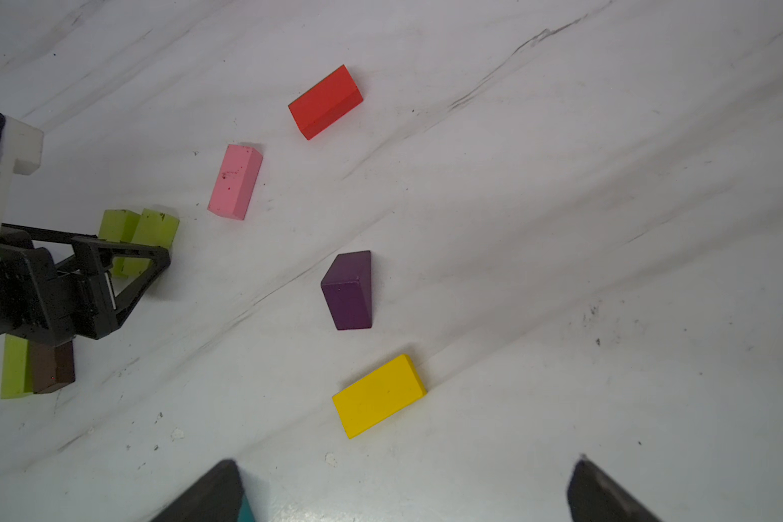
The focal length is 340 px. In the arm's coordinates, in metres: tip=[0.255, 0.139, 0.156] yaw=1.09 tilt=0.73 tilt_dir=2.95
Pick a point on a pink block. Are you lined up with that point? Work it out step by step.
Pink block: at (241, 160)
Going straight down, the gripper lands at: (452, 414)
Gap right in the image: about -0.175 m
Gap up in the image: about 0.197 m
Image right, in the arm's axes = (cos(yaw), sin(yaw)) = (cos(1.09), sin(1.09)) = (0.462, 0.887)
Image up, in the arm's axes = (-sin(yaw), cos(yaw)) = (-0.887, 0.462)
Move = gap right * image right + gap up * image up = -0.175 * (0.462, 0.887) + 0.197 * (-0.887, 0.462) = (-0.256, -0.064) m
Target = tip + move = (0.255, 0.139) + (-0.256, -0.064) = (-0.001, 0.075) m
Distance to move = sqrt((-0.256)^2 + (-0.064)^2) = 0.264 m
Lined up (within 0.02 m)? 0.264 >= 0.02, so no
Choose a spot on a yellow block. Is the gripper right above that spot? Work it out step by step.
Yellow block: at (389, 389)
Going straight down, the gripper lands at: (452, 414)
Gap right in the image: about -0.040 m
Gap up in the image: about 0.015 m
Image right, in the arm's axes = (cos(yaw), sin(yaw)) = (cos(1.09), sin(1.09)) = (0.462, 0.887)
Image up, in the arm's axes = (-sin(yaw), cos(yaw)) = (-0.887, 0.462)
Move = gap right * image right + gap up * image up = -0.040 * (0.462, 0.887) + 0.015 * (-0.887, 0.462) = (-0.032, -0.029) m
Target = tip + move = (0.255, 0.139) + (-0.032, -0.029) = (0.223, 0.110) m
Distance to move = sqrt((-0.032)^2 + (-0.029)^2) = 0.043 m
Lined up (within 0.02 m)? 0.043 >= 0.02, so no
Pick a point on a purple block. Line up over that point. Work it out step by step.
Purple block: at (345, 284)
Going straight down, the gripper lands at: (452, 414)
Gap right in the image: about -0.068 m
Gap up in the image: about 0.083 m
Image right, in the arm's axes = (cos(yaw), sin(yaw)) = (cos(1.09), sin(1.09)) = (0.462, 0.887)
Image up, in the arm's axes = (-sin(yaw), cos(yaw)) = (-0.887, 0.462)
Move = gap right * image right + gap up * image up = -0.068 * (0.462, 0.887) + 0.083 * (-0.887, 0.462) = (-0.105, -0.022) m
Target = tip + move = (0.255, 0.139) + (-0.105, -0.022) = (0.150, 0.117) m
Distance to move = sqrt((-0.105)^2 + (-0.022)^2) = 0.107 m
Lined up before moving (within 0.02 m)? 0.107 >= 0.02, so no
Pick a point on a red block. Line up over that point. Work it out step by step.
Red block: at (332, 97)
Going straight down, the gripper lands at: (452, 414)
Gap right in the image: about -0.090 m
Gap up in the image: about 0.240 m
Image right, in the arm's axes = (cos(yaw), sin(yaw)) = (cos(1.09), sin(1.09)) = (0.462, 0.887)
Image up, in the arm's axes = (-sin(yaw), cos(yaw)) = (-0.887, 0.462)
Move = gap right * image right + gap up * image up = -0.090 * (0.462, 0.887) + 0.240 * (-0.887, 0.462) = (-0.254, 0.031) m
Target = tip + move = (0.255, 0.139) + (-0.254, 0.031) = (0.001, 0.170) m
Distance to move = sqrt((-0.254)^2 + 0.031^2) = 0.256 m
Lined up before moving (within 0.02 m)? 0.256 >= 0.02, so no
